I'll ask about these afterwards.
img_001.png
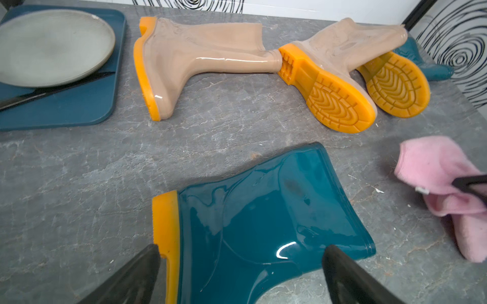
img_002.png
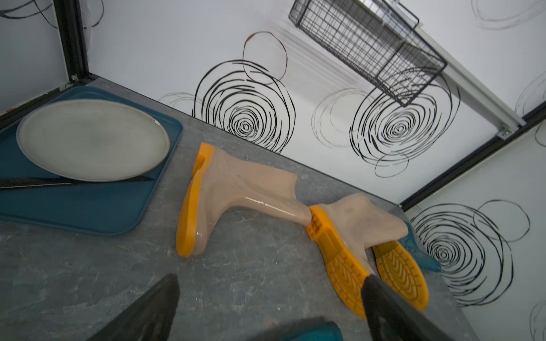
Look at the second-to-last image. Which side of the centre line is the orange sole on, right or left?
right
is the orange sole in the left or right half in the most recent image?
left
